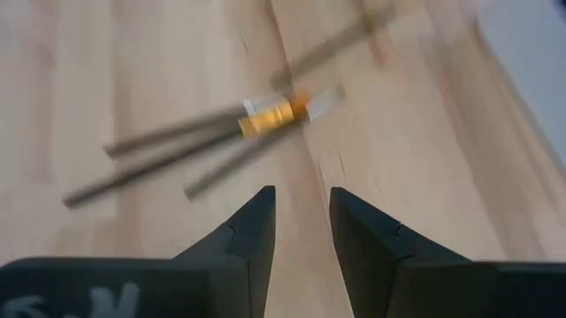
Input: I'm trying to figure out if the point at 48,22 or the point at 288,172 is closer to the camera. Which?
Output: The point at 288,172
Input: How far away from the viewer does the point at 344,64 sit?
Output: About 23.5 centimetres
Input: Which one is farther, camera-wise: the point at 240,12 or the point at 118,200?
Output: The point at 240,12
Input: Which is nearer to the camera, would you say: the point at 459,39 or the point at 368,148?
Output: The point at 368,148
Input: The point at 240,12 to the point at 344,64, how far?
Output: About 10.3 centimetres
